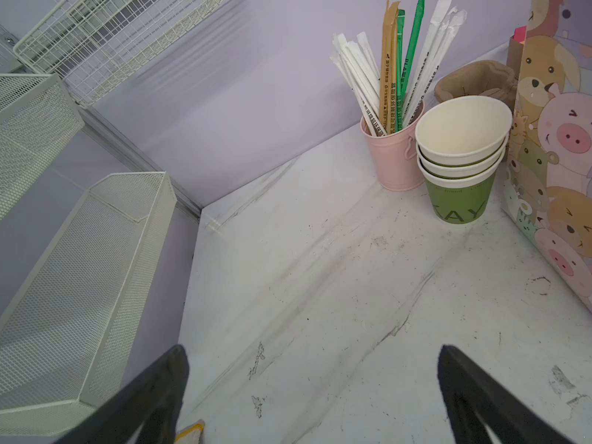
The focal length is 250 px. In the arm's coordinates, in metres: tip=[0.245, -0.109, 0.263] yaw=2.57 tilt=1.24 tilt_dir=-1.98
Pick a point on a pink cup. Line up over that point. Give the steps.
Pink cup: pixel (392, 150)
Spot straight below the gripper: (411, 425)
Error right in the image ≈ 0.064 m, ignoring height (the point only appears left of the landing spot because of the viewpoint)
Error up in the image ≈ 0.289 m
Image right, in the arm's axes = (cos(yaw), sin(yaw)) = (cos(2.57), sin(2.57)) = (-0.841, 0.541)
Image up, in the arm's axes = (-sin(yaw), cos(yaw)) = (-0.541, -0.841)
Move = error right · image right + error up · image up = 0.064 · (-0.841, 0.541) + 0.289 · (-0.541, -0.841) = (-0.210, -0.208) m
New position = tip + move = (0.245, -0.109) + (-0.210, -0.208) = (0.035, -0.317) m
Length of the move = √((-0.210)² + (-0.208)²) = 0.296 m
Already lined up (within 0.02 m)? 0.296 ≥ 0.02, so no
